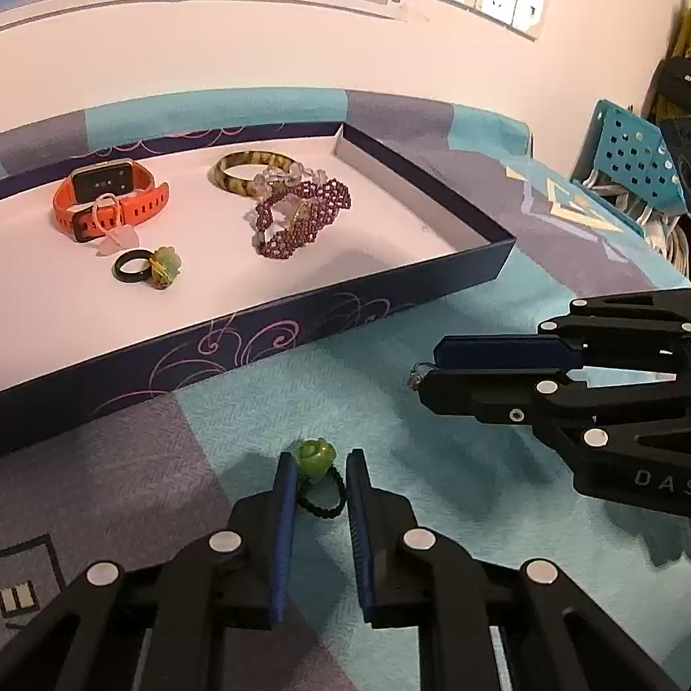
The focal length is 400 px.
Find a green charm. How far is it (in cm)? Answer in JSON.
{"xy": [316, 454], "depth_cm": 13.0}
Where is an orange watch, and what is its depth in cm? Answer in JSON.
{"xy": [76, 200], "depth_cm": 21.1}
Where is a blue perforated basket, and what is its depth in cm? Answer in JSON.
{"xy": [633, 156], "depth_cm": 57.0}
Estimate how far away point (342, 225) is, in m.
0.24
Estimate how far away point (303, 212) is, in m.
0.21
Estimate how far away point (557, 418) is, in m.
0.10
